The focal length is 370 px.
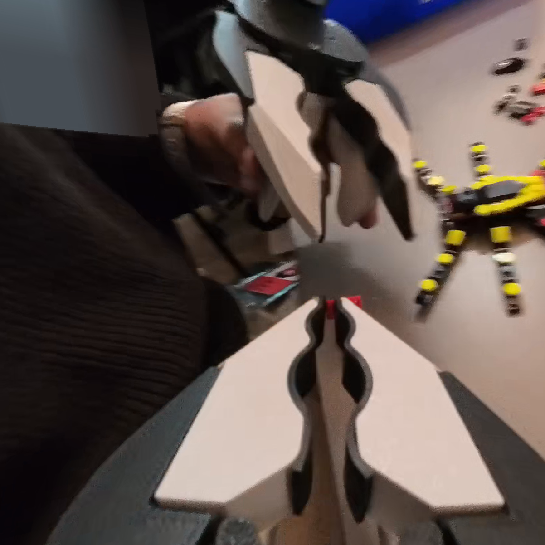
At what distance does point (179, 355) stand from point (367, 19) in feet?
1.546

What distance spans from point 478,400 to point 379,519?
3.5 cm

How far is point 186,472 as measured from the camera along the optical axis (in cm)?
6.7

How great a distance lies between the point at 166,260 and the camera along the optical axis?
0.307m

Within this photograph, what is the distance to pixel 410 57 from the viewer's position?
44.1 cm

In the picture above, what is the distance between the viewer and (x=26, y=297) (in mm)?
227

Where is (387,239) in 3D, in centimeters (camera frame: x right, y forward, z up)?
(8.8, 27.1, 2.2)

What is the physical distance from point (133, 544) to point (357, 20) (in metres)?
0.571

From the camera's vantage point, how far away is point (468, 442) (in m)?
0.064

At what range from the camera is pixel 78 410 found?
0.212 m

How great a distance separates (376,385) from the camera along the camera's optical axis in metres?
0.083

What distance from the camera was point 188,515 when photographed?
0.059 metres

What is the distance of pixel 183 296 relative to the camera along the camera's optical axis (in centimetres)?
29.2

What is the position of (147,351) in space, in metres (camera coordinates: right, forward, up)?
(-0.078, 0.246, -0.055)

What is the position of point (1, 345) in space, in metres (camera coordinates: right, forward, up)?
(-0.135, 0.209, -0.041)
